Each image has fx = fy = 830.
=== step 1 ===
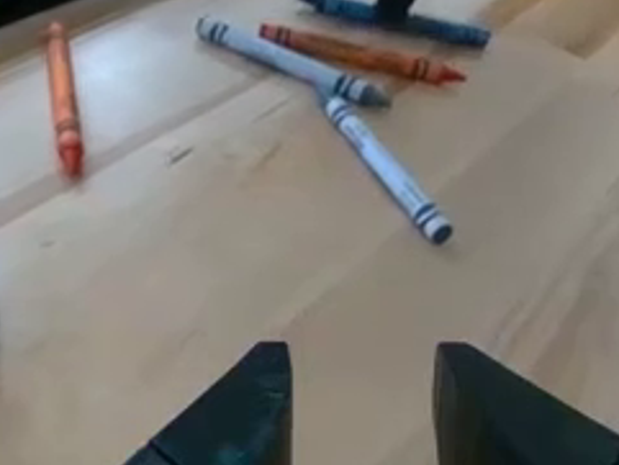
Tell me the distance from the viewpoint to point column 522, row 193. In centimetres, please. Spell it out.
thirty-one centimetres
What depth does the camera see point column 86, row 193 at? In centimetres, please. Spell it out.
twenty-seven centimetres
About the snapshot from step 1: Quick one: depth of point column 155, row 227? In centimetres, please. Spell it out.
twenty-seven centimetres
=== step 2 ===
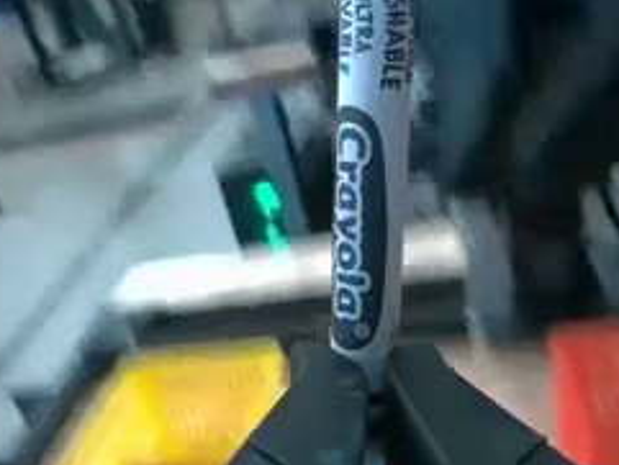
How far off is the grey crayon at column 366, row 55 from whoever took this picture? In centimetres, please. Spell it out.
ten centimetres
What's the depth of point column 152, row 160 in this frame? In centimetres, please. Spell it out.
four hundred seventeen centimetres
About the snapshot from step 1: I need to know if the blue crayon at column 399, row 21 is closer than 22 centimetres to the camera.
no
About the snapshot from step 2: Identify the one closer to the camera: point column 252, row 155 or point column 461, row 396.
point column 461, row 396
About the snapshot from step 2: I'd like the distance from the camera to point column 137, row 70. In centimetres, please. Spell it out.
five hundred fifty-three centimetres
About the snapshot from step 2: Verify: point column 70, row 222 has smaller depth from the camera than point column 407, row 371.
no
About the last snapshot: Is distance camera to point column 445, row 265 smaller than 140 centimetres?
yes
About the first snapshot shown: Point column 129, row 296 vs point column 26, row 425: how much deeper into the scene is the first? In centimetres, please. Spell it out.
four centimetres
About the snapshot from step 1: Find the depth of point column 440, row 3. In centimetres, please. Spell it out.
forty-two centimetres
